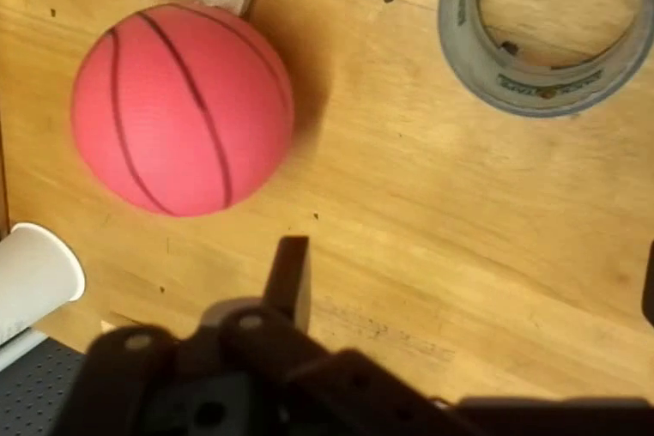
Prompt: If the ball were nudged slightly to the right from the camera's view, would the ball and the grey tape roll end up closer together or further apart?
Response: Closer together.

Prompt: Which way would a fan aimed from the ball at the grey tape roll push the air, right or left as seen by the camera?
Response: Right.

